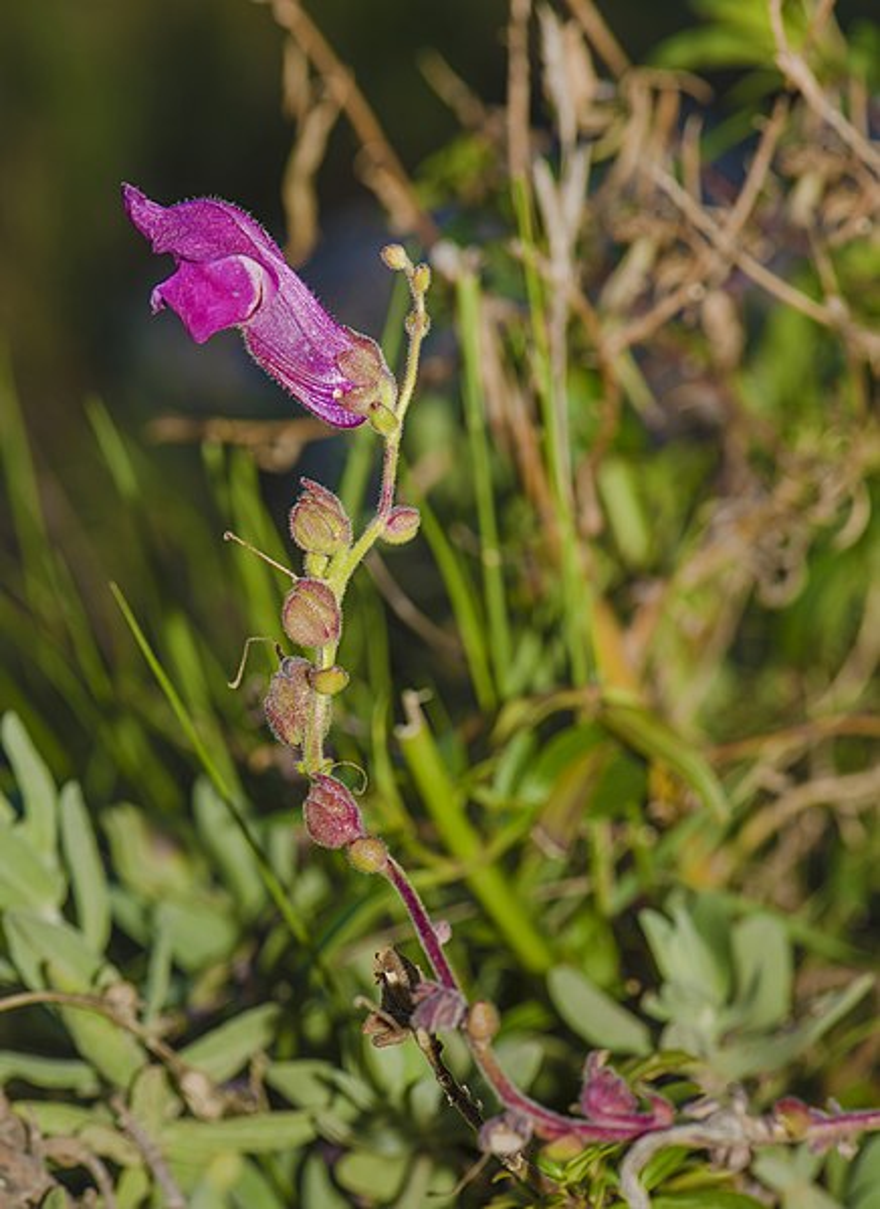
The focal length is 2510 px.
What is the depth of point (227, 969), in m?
0.38
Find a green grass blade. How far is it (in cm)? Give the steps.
Pixel: (485, 483)
Edge pixels: (465, 273), (505, 693)
Apparent span = √((505 - 465)² + (693 - 273)²) = 422 px
Real span ≈ 6.7 cm
Distance from the camera = focal length · real span / apparent span = 2510 · 6.7 / 422 = 39.9 cm
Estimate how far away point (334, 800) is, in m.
0.29
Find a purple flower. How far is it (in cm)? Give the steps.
Pixel: (261, 305)
Edge pixels: (124, 186), (376, 408)
Apparent span = √((376 - 124)² + (408 - 186)²) = 336 px
Real span ≈ 4.1 cm
Distance from the camera = focal length · real span / apparent span = 2510 · 4.1 / 336 = 30.6 cm
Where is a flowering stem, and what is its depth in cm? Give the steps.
Pixel: (380, 519)
Edge pixels: (307, 770), (428, 273)
Apparent span = √((428 - 307)² + (770 - 273)²) = 512 px
Real span ≈ 6.0 cm
Distance from the camera = focal length · real span / apparent span = 2510 · 6.0 / 512 = 29.4 cm
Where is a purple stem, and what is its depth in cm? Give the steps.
Pixel: (485, 1052)
Edge pixels: (384, 868), (582, 1141)
Apparent span = √((582 - 384)² + (1141 - 868)²) = 337 px
Real span ≈ 3.9 cm
Distance from the camera = focal length · real span / apparent span = 2510 · 3.9 / 337 = 29.0 cm
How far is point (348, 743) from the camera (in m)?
0.39
